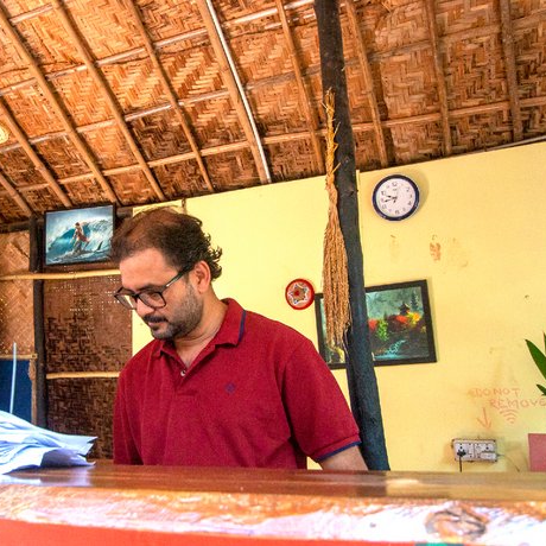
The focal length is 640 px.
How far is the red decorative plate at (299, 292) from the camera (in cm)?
458.2
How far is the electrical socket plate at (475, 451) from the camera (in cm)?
383.6
